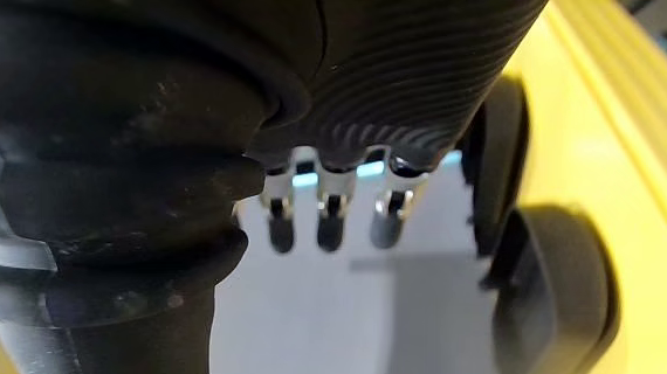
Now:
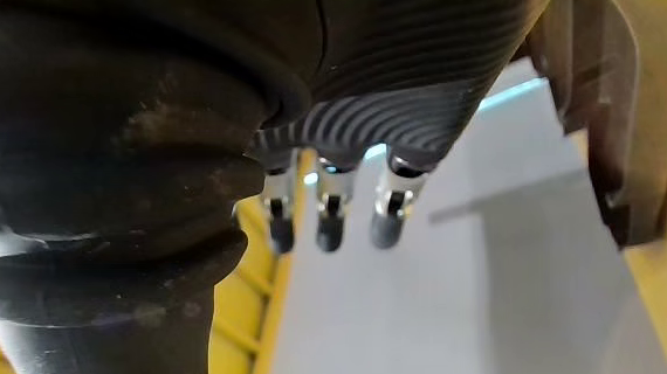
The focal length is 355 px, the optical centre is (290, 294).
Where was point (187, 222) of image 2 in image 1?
on the gripper
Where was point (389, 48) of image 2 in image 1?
on the gripper
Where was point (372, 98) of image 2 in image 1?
on the gripper
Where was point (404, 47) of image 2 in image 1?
on the gripper
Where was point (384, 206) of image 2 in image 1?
on the gripper
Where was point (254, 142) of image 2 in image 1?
on the gripper
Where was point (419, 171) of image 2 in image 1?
on the gripper
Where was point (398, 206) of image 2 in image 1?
on the gripper
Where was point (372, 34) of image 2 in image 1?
on the gripper
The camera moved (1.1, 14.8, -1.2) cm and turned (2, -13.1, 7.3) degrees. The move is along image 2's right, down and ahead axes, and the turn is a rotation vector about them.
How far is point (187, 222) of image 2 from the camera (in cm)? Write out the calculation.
Match in image 1: it moves with the camera, so can't triangulate
Estimated depth ~ 5.6 cm
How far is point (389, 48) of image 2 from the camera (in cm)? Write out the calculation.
Match in image 1: it moves with the camera, so can't triangulate
Estimated depth ~ 6.3 cm
